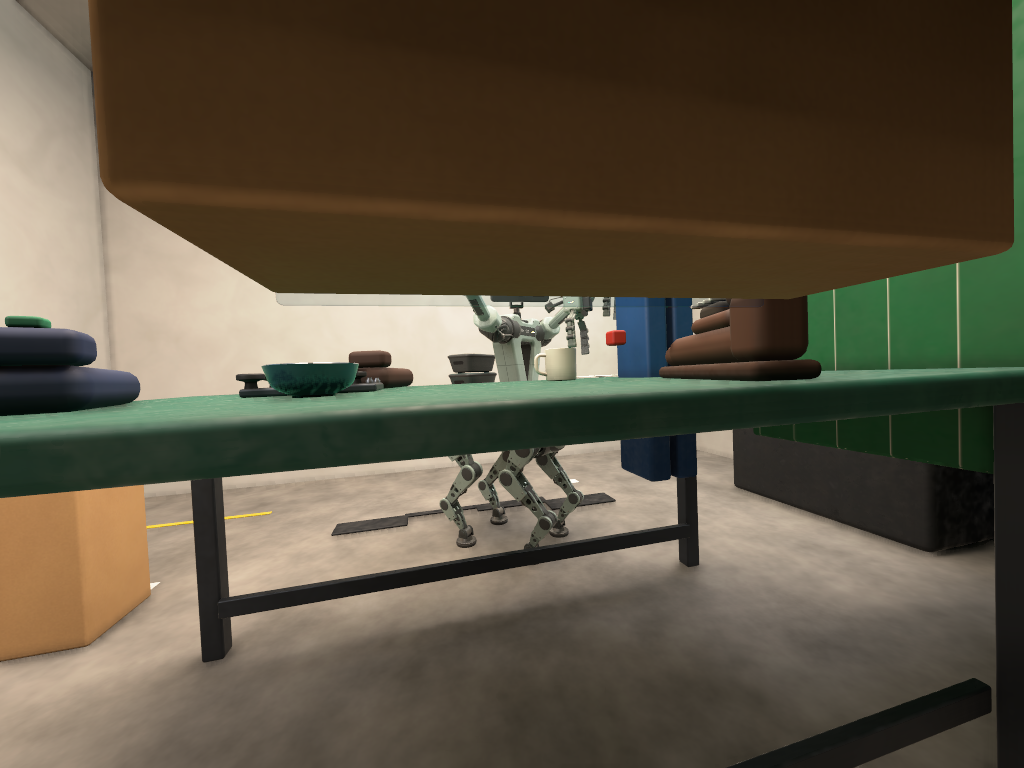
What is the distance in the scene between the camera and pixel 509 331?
1519mm

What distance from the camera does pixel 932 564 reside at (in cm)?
138.6

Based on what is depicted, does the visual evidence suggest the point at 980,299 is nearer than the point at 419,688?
Yes

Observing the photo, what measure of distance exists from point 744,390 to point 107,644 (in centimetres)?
184.4

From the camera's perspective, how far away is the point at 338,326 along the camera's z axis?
2.981m

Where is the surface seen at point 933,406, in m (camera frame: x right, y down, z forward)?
(0.558, 0.030, 0.491)

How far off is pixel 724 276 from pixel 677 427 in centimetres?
15.8

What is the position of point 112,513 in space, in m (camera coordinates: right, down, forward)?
(-1.332, 0.432, 1.237)

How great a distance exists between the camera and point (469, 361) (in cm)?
171.2

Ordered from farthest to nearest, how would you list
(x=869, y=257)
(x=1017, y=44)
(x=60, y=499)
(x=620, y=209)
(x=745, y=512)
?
(x=745, y=512) > (x=60, y=499) > (x=1017, y=44) > (x=869, y=257) > (x=620, y=209)

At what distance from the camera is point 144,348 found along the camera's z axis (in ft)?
8.751

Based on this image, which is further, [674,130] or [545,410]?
[545,410]

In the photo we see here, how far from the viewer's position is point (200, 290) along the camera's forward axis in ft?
9.011

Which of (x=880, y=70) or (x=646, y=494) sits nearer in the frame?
(x=880, y=70)

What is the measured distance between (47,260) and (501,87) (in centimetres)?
346.6

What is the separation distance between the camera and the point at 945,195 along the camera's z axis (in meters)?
0.258

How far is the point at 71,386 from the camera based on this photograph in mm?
458

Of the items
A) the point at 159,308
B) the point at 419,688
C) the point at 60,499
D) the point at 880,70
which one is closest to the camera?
the point at 880,70

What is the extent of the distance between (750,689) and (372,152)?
1268 millimetres

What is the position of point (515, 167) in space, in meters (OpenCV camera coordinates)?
(0.002, -0.106, 0.182)

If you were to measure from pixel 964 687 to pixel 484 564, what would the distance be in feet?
3.454

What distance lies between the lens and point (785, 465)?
2005 mm

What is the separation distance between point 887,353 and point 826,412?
0.614 m
